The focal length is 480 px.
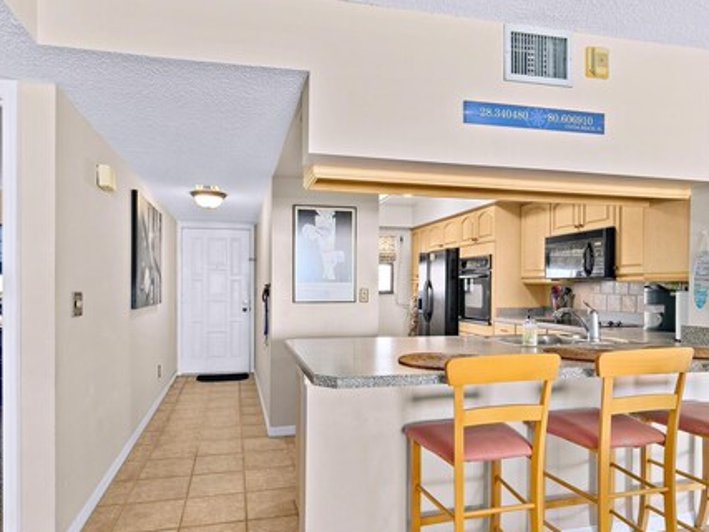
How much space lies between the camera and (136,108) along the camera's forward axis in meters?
2.42

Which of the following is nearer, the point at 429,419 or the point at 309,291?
the point at 429,419

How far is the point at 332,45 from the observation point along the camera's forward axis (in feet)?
6.79

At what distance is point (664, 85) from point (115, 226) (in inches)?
128

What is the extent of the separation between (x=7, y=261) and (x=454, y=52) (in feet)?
7.09

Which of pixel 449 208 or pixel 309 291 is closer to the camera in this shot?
pixel 309 291

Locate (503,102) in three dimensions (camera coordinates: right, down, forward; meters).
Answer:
(0.69, -0.75, 2.29)

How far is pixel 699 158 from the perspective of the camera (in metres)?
2.56

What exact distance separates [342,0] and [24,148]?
1502 mm

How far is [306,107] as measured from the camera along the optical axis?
212cm

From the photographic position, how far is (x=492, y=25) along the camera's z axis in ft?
7.42

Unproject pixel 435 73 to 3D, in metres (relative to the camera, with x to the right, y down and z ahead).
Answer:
(0.36, -0.85, 2.20)

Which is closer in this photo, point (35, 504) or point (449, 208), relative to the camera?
point (35, 504)

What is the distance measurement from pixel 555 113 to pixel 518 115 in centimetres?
20

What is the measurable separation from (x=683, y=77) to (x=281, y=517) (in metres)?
3.08

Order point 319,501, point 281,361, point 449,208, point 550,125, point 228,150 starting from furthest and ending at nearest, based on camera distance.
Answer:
point 449,208
point 281,361
point 228,150
point 550,125
point 319,501

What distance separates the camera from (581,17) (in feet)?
7.33

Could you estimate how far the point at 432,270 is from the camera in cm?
584

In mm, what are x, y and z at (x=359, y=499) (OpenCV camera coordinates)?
(21, 1009, 1988)

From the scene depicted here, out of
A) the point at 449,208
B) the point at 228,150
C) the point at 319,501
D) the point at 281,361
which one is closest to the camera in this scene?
the point at 319,501

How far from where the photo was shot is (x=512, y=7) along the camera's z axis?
2.15 meters

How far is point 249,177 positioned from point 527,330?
238 cm

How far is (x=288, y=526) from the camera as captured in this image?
2338 millimetres
